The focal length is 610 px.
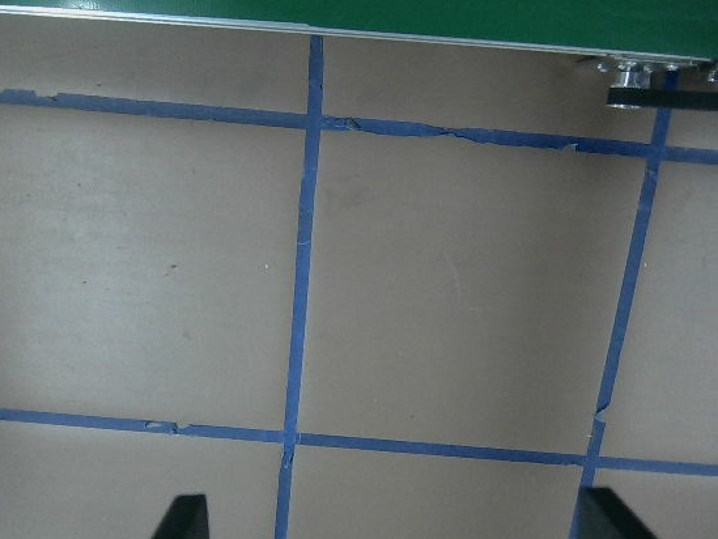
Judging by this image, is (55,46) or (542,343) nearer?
(55,46)

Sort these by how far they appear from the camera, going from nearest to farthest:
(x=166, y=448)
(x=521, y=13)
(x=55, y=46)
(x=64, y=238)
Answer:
(x=521, y=13) < (x=55, y=46) < (x=64, y=238) < (x=166, y=448)

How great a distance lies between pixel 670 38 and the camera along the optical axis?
0.342 metres

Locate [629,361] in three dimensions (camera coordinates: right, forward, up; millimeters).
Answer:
(205, 464, -70)

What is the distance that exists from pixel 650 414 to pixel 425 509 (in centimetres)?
19.1

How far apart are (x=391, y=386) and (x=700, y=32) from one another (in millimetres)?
301

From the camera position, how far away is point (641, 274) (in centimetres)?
44.8

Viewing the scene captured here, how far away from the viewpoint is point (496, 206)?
43.5 centimetres

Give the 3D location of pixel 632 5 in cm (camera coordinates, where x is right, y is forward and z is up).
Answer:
(15.0, 33.9, 14.4)

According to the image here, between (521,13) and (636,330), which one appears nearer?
(521,13)

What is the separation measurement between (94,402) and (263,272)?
0.169m

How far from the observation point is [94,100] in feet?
1.357

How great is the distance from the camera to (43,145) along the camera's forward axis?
16.52 inches

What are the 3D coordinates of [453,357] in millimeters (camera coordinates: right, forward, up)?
(71, 460, -67)

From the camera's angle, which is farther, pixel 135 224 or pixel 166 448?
pixel 166 448

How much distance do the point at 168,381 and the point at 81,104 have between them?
20.9 centimetres

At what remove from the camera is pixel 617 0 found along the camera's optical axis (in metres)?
0.339

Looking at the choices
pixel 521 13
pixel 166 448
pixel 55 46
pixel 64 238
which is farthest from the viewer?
pixel 166 448

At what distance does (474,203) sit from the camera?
1.425 ft

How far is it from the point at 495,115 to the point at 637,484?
1.027 feet

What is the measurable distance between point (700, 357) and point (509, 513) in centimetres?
19.1

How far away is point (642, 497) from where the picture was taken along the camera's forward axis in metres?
0.490

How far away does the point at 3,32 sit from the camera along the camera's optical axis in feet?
1.321
